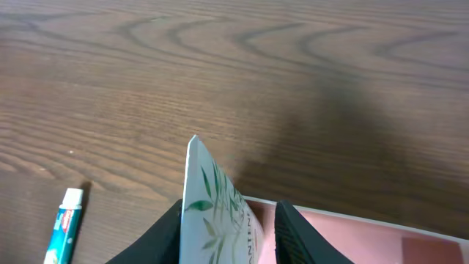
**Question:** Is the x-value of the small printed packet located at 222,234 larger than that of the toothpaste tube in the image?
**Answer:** yes

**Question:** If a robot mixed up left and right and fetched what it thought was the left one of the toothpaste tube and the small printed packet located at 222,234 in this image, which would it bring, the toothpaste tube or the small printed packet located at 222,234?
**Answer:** the small printed packet

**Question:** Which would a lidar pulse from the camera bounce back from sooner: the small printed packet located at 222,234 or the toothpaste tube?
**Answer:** the small printed packet

